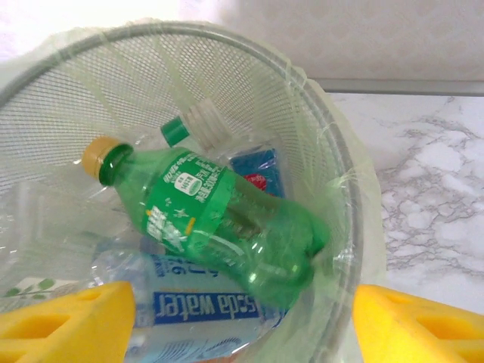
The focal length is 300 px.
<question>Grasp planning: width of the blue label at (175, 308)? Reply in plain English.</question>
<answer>I'd say 1.4 cm.</answer>
